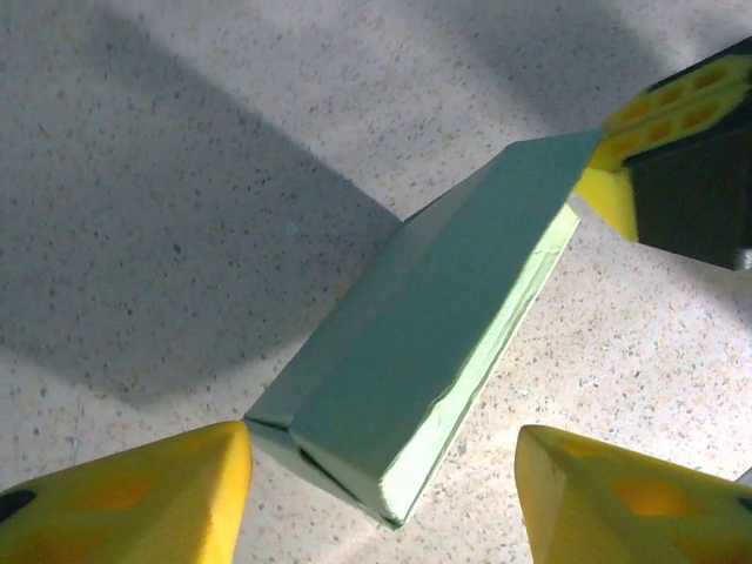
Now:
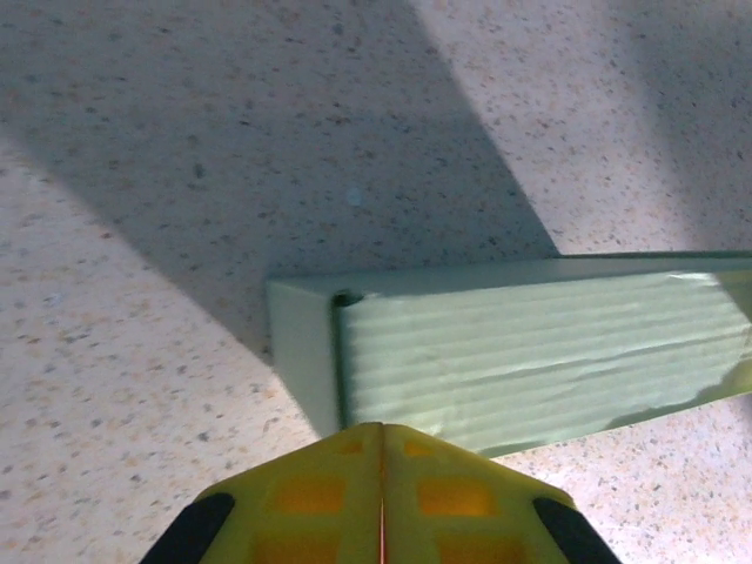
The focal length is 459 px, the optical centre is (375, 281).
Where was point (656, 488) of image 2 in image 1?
[635, 374]
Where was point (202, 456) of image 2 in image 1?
hidden
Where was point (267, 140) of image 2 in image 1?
[217, 212]
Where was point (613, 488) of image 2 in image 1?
[594, 385]
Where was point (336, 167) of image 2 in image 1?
[272, 212]
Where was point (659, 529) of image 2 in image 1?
[653, 408]
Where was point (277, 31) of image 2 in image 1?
[201, 138]
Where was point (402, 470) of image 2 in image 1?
on the gripper
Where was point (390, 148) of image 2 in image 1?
[307, 186]
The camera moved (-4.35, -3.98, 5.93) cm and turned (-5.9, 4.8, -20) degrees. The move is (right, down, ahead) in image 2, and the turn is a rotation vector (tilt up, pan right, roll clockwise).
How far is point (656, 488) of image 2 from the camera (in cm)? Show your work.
In image 1: (635, 374)
Lens distortion: small
With the camera's turn undone = (635, 374) rotated by (5.9, -4.8, 20) degrees = (546, 395)
Shift in x = 546 - 656 = -110 px
Pixels from centre = 546 - 375 = 171 px
Depth = (focal length * move right - pixels from centre * move ahead) / shift = (459 * (-4.35) - 171 * 5.93) / (-110) = (-1996.65 - 1014.03) / (-110) = -3010.68 / (-110) = 27.4 cm
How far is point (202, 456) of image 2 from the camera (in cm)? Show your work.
In image 1: hidden, so can't triangulate
Depth by eye ≈ 18.2 cm
